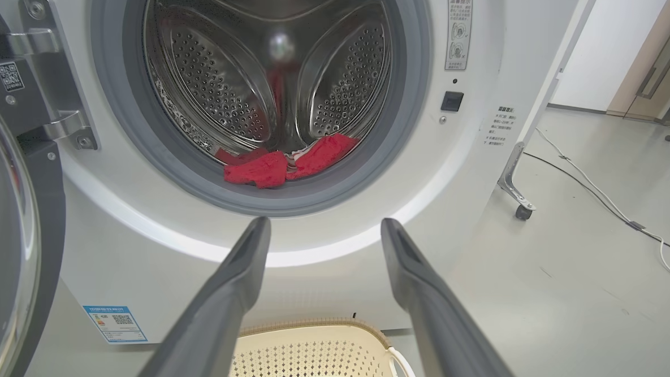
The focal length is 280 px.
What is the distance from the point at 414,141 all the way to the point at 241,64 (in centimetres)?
40.0

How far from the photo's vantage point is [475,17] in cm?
25.4

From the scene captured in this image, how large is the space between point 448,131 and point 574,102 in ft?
10.950

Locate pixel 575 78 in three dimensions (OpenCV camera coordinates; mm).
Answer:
(2278, -1040, 2544)

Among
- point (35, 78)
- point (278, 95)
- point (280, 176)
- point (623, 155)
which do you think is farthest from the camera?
point (623, 155)

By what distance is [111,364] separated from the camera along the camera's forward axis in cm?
42.6

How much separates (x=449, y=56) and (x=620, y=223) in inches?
48.51

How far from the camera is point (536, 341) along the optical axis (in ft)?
1.855

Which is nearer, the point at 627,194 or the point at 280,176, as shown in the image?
the point at 280,176

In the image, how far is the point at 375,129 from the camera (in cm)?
33.5

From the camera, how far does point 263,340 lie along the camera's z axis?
38.1 centimetres

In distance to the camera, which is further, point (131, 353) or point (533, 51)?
point (131, 353)

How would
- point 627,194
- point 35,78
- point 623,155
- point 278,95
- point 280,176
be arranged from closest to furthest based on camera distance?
point 35,78, point 280,176, point 278,95, point 627,194, point 623,155

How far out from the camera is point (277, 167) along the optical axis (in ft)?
1.239

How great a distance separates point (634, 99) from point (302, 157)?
12.387 ft

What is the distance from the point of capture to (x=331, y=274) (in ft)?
1.313

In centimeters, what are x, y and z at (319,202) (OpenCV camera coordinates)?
(-1.9, 1.8, 35.0)

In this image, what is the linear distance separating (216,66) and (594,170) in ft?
6.022

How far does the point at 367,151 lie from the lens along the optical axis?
33.6 centimetres

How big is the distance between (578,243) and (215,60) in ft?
3.760

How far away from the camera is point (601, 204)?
1.108 meters

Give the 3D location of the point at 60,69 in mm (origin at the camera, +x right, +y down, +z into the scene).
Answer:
(-240, -104, 223)

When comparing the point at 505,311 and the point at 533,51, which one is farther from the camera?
the point at 505,311
